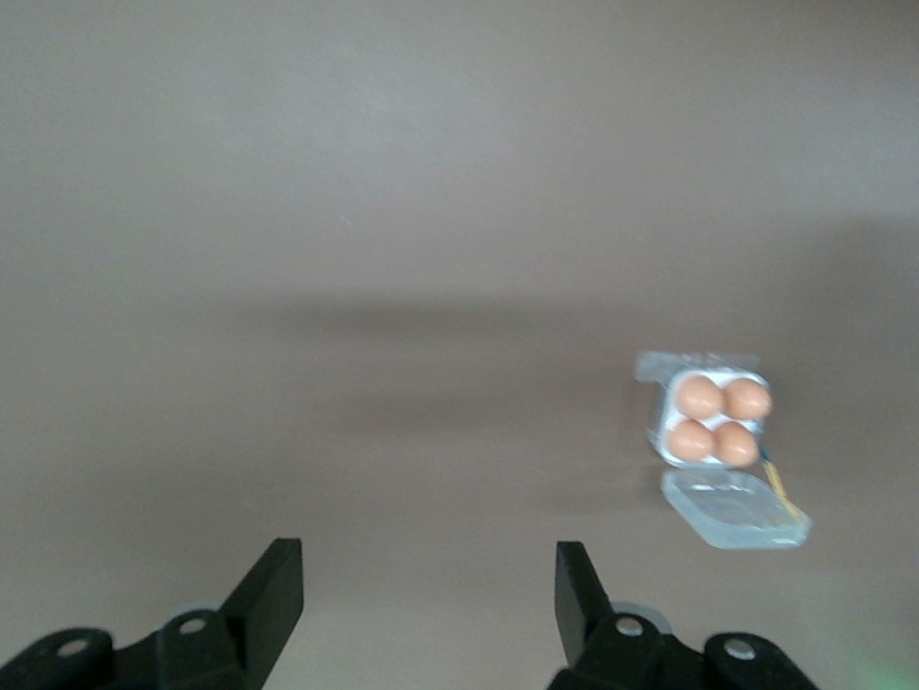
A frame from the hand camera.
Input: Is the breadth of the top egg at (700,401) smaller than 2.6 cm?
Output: no
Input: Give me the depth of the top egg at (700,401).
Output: 52.1 cm
